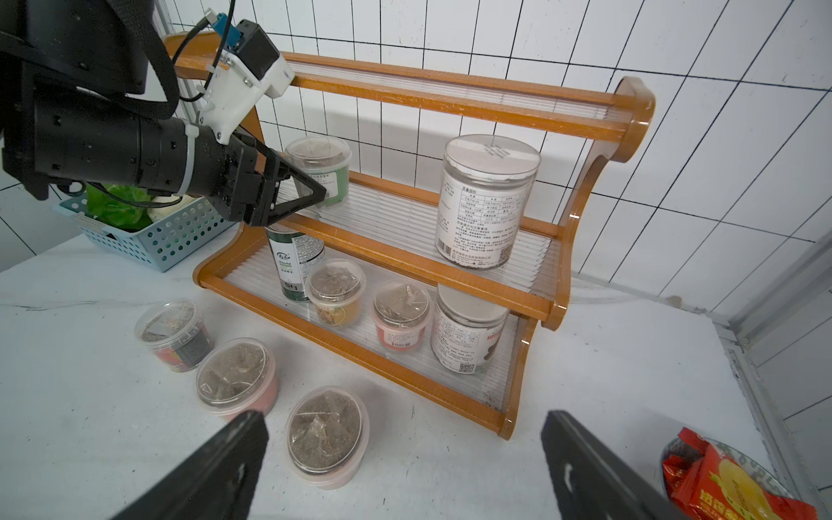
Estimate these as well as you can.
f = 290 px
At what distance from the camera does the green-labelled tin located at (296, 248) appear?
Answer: 38.4 cm
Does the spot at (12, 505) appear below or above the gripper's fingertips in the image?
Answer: below
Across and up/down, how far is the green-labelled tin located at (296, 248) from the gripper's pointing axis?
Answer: left by 14.6 cm and down by 7.0 cm
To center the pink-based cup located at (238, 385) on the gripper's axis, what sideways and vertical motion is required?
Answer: left by 17.7 cm and down by 15.9 cm
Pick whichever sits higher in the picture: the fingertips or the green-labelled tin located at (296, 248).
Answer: the green-labelled tin located at (296, 248)
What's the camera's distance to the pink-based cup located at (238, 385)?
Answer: 30.6 cm
